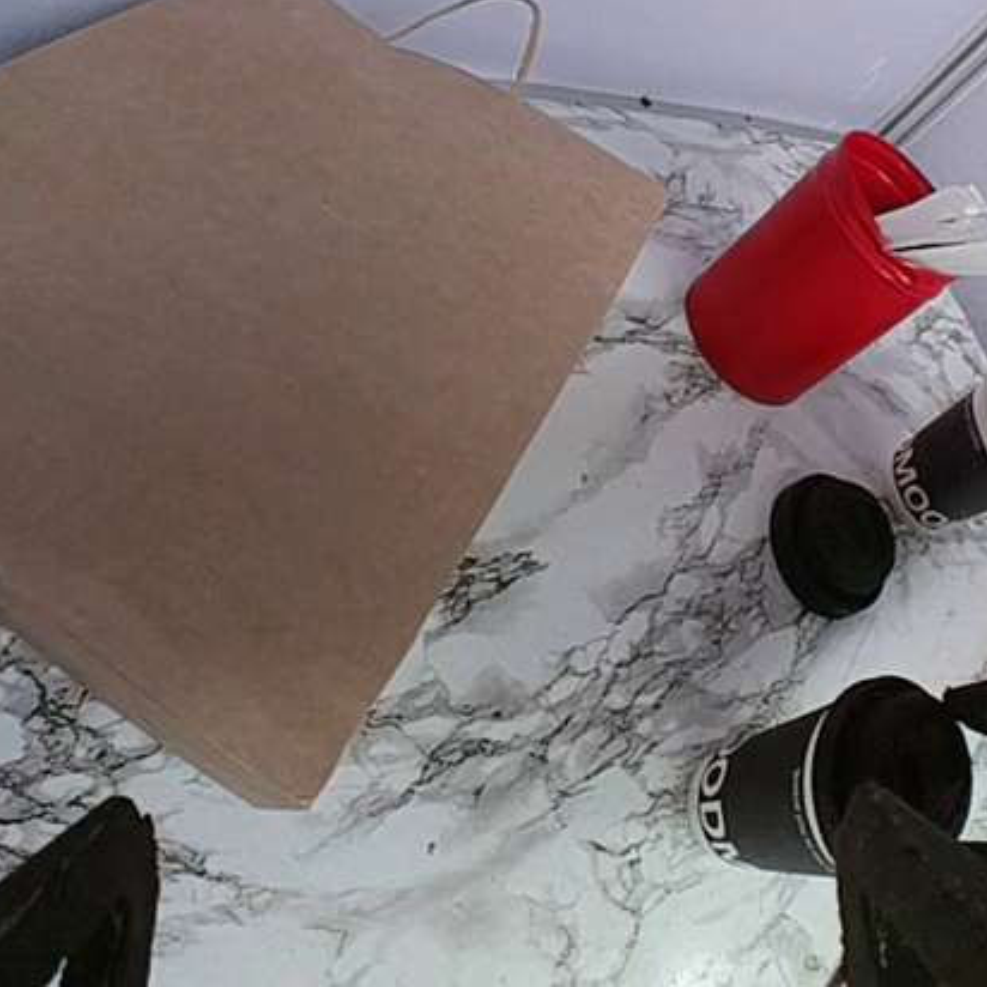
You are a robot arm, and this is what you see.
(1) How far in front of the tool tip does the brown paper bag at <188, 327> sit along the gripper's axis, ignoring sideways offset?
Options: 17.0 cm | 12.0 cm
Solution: 17.0 cm
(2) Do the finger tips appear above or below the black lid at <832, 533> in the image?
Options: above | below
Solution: below
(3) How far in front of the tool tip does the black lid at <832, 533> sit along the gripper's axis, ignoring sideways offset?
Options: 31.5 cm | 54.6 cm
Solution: 31.5 cm
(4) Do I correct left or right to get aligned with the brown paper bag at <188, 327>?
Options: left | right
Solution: left
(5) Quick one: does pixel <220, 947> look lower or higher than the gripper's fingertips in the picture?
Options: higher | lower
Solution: lower
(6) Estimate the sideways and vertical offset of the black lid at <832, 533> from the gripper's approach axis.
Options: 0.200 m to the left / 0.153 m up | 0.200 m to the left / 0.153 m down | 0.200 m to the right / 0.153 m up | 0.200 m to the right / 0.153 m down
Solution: 0.200 m to the right / 0.153 m down
